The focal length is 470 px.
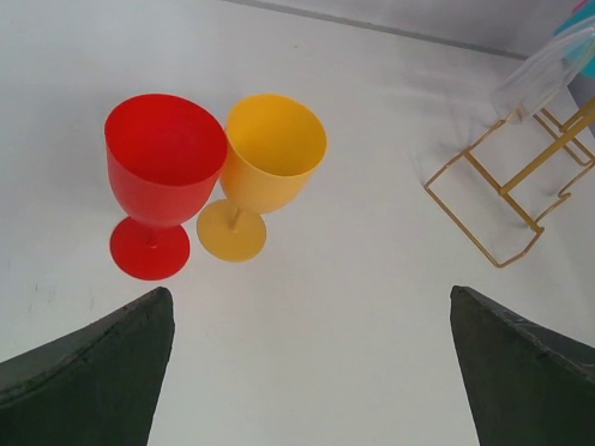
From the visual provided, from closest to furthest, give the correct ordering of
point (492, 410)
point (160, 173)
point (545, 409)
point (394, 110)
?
point (545, 409)
point (492, 410)
point (160, 173)
point (394, 110)

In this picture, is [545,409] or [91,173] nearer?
[545,409]

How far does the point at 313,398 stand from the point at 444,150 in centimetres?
41.9

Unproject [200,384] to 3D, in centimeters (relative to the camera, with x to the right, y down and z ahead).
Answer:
(-8.7, 14.6, 42.0)

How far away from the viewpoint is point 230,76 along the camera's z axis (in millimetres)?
612

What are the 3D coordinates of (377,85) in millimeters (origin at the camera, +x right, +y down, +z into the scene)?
(121, -206, 704)

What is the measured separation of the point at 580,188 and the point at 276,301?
0.587 meters

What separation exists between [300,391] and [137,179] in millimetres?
259

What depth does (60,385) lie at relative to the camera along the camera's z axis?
84 millimetres

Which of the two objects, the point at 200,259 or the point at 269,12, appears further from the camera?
the point at 269,12

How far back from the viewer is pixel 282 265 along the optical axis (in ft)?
1.657

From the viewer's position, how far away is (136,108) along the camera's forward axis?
34.5cm

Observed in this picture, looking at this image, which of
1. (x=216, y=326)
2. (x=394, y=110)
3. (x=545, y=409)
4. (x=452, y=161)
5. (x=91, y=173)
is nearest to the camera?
(x=545, y=409)

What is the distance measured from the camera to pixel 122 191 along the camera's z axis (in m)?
0.332

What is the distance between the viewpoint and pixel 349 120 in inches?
25.46

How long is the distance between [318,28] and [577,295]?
0.548 meters

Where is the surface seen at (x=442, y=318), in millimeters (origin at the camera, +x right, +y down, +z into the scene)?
(172, 113, 542)

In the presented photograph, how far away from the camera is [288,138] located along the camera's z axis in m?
0.413

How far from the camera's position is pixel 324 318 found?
49.1 cm

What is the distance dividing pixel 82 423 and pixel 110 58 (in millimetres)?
551

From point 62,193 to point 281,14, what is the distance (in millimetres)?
424

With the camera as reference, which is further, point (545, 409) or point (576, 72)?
point (576, 72)

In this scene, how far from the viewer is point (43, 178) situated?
0.463m
